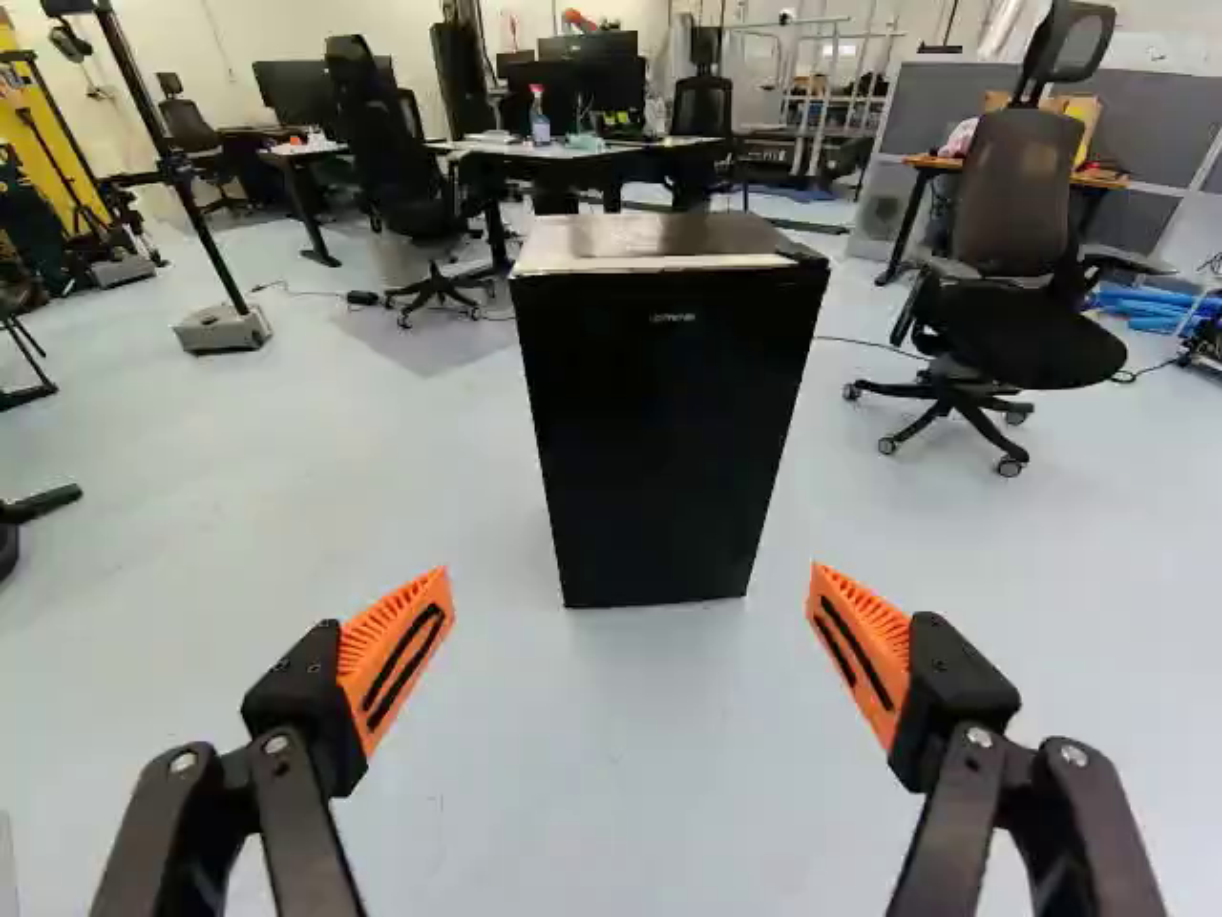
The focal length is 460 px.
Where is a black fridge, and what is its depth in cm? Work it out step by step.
Position in the image: (671, 428)
Edges: (533, 414), (796, 398)
Size in pixels = √((796 - 533)² + (414 - 398)²) = 263 px
Real size ≈ 44.7 cm
Distance = focal length · real size / size in pixels = 460 · 44.7 / 263 = 78.2 cm
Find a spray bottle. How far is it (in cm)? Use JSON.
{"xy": [539, 121], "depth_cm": 215.7}
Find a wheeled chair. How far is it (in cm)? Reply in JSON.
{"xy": [1014, 354], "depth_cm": 126.2}
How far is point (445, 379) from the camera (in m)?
2.043
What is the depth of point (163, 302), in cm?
296.4
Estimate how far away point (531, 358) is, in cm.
70.2
